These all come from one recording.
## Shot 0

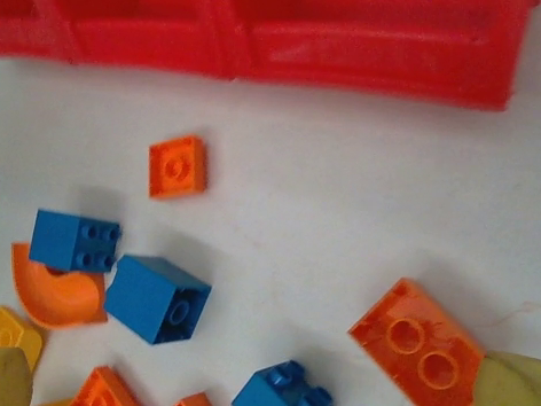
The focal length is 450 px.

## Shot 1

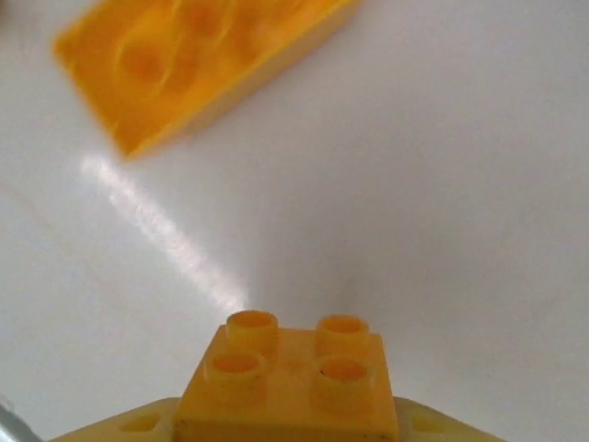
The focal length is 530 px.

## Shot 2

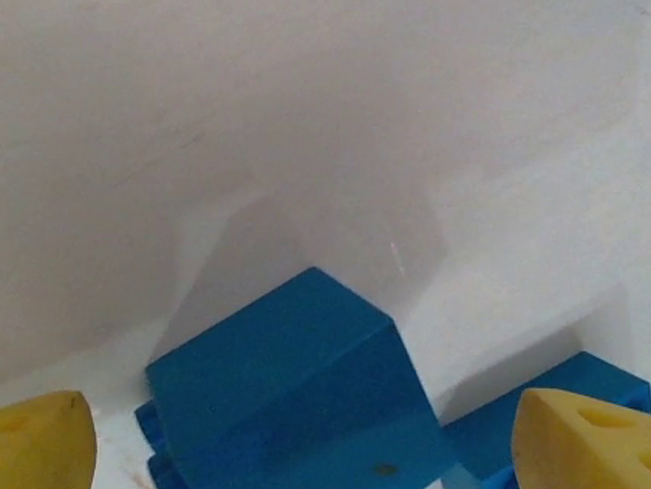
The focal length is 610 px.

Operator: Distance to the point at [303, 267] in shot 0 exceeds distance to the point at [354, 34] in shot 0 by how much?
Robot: By about 3.9 centimetres.
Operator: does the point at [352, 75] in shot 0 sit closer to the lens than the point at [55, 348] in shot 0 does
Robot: yes
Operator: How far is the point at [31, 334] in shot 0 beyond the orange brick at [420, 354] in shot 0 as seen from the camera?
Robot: That's about 10.1 centimetres.
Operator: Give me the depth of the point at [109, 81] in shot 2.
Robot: It's roughly 9.9 centimetres from the lens.
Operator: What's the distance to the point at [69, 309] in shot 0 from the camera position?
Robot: 26.6 centimetres, roughly.
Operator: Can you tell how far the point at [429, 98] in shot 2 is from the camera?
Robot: 12.5 centimetres, roughly.
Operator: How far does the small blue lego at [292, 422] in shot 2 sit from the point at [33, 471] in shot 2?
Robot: They're about 3.6 centimetres apart.
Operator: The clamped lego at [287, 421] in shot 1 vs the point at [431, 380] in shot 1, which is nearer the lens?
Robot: The clamped lego at [287, 421] in shot 1 is in front.
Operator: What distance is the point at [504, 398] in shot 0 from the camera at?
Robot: Somewhere near 8.6 centimetres.
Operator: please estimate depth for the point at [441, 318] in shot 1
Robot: Roughly 13.5 centimetres.
